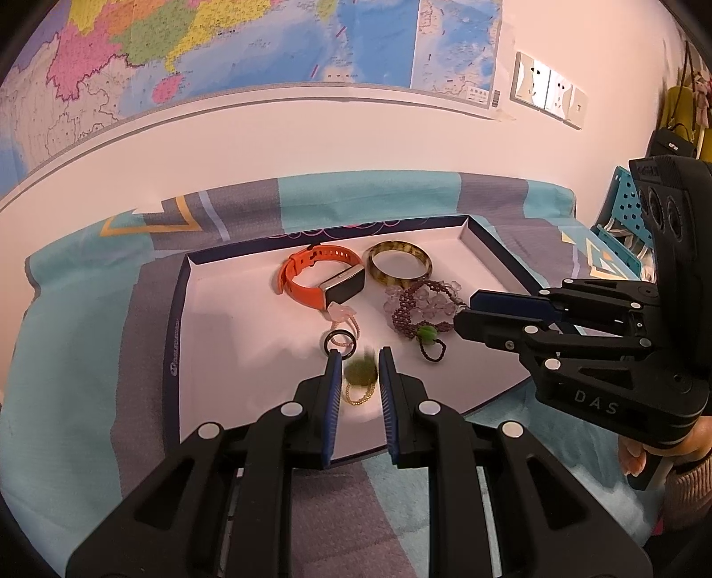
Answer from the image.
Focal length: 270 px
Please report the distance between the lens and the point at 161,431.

12.4 cm

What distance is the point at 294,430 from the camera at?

7.3 cm

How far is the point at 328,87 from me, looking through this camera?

24.0 cm

